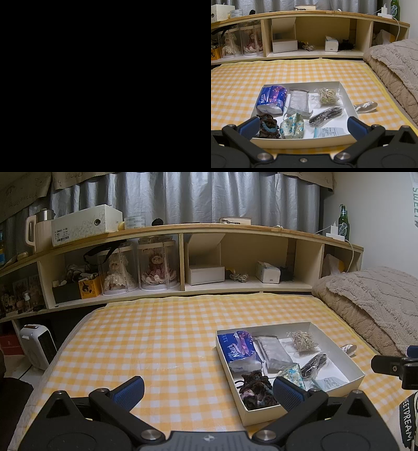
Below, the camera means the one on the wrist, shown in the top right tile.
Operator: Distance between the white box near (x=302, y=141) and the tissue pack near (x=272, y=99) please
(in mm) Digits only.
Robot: 213
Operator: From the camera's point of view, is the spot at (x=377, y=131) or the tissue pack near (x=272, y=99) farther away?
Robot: tissue pack near (x=272, y=99)
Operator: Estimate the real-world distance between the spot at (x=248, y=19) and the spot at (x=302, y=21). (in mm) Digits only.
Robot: 420
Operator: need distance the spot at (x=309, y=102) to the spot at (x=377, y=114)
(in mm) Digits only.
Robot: 265
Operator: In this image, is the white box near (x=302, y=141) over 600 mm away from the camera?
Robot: no
